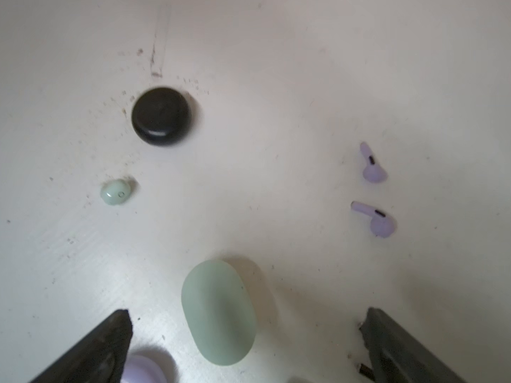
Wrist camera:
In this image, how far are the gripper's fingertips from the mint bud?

14 cm.

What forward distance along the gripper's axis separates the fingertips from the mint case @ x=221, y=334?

4 cm.

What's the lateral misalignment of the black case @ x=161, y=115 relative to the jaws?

Left: 7 cm.

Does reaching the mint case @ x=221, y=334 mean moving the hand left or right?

Left.

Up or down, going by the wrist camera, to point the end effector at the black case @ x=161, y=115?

Up.

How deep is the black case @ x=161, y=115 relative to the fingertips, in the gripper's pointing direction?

14 cm.

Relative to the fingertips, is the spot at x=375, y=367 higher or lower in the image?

Lower.

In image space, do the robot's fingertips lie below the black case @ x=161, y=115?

Yes.

